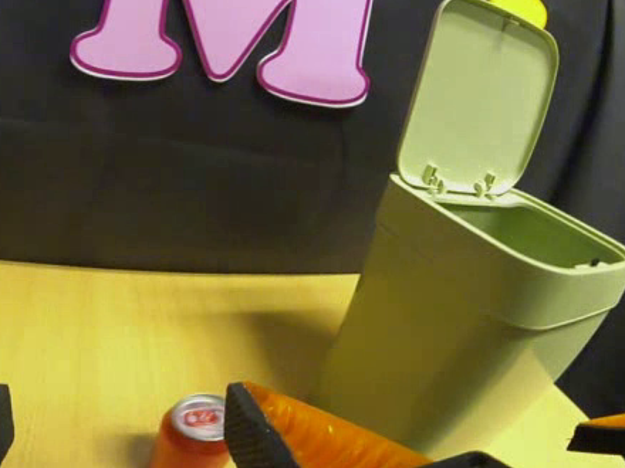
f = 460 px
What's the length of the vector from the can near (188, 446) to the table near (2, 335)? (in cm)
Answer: Between the can near (188, 446) and the table near (2, 335), the distance is 29 cm.
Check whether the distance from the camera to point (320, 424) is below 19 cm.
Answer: Yes
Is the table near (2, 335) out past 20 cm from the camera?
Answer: Yes
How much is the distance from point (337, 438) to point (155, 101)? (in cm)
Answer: The estimated distance from point (155, 101) to point (337, 438) is 45 cm.
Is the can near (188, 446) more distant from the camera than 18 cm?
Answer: Yes
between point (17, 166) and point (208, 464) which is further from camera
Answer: Between point (17, 166) and point (208, 464), the one lying at greater depth is point (17, 166).
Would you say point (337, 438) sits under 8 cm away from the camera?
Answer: No
